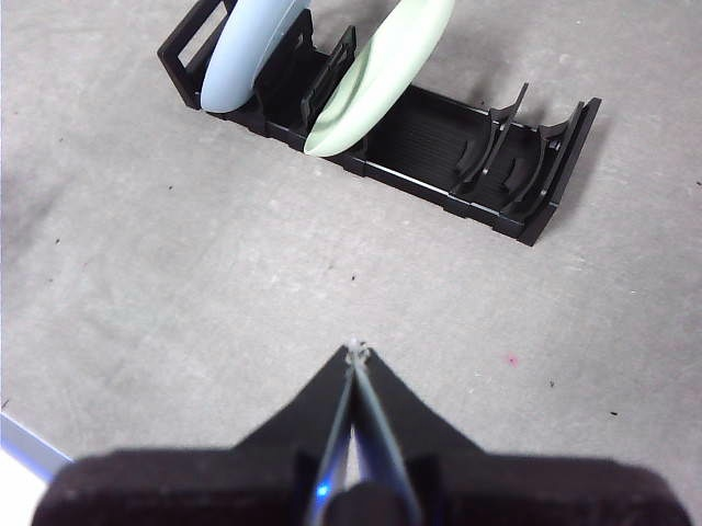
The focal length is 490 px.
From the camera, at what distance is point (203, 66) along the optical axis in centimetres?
52.3

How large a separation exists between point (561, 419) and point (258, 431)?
389mm

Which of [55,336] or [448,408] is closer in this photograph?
[448,408]

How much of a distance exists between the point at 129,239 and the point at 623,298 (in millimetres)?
471

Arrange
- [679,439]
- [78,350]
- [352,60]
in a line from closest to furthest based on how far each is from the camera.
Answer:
[679,439] < [78,350] < [352,60]

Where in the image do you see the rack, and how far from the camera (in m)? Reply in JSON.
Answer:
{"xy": [428, 136], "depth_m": 0.512}

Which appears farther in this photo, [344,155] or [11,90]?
[11,90]

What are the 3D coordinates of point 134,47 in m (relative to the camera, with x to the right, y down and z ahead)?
(-0.265, -0.252, 0.586)

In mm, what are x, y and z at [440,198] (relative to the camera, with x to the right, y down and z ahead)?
(78, -61, 479)

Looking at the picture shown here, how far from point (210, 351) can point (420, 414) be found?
390mm

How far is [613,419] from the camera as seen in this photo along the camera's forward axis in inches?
16.18

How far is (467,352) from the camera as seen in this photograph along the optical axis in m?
0.437

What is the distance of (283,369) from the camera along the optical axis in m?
0.441

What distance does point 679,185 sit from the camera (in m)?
0.483

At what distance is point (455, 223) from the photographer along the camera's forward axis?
48.4 cm

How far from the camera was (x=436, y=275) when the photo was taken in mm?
465

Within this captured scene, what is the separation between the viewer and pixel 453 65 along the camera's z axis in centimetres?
55.3

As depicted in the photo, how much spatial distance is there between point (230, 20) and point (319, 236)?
200 mm
